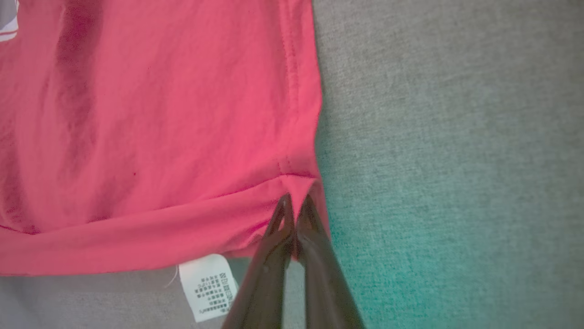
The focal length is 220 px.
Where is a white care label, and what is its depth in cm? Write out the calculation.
Location: (207, 280)
Endpoints: (185, 295), (234, 279)
Size in pixels = sqrt((234 - 185)^2 + (295 - 279)^2) = 52 px
Real size ≈ 2.8 cm
Depth = focal length * real size / size in pixels = 220 * 2.8 / 52 = 11.8 cm
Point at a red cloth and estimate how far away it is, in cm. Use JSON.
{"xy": [161, 90], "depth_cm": 13.8}
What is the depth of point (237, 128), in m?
0.123
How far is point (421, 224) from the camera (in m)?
0.100
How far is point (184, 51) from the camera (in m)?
0.133
